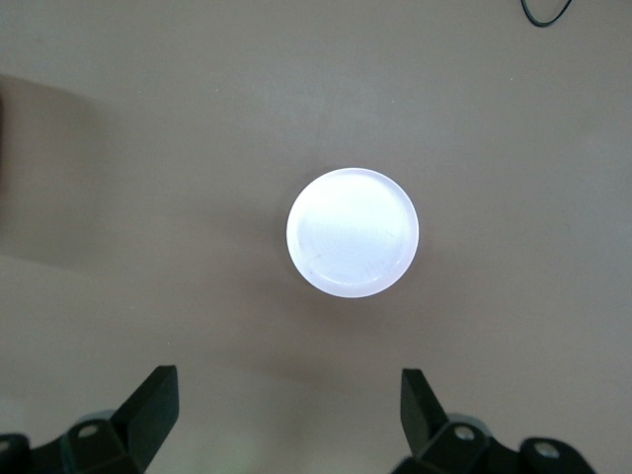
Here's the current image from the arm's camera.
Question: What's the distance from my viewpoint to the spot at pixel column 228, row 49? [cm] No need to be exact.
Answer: ~51cm.

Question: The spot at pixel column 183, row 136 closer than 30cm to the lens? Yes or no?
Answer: No.

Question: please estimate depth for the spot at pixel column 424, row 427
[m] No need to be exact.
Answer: ~0.12m.

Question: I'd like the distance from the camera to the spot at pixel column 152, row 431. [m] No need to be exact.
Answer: ~0.13m.

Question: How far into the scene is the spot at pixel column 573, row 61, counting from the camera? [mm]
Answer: ~498mm.

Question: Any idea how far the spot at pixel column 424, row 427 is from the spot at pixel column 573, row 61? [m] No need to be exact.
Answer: ~0.57m.

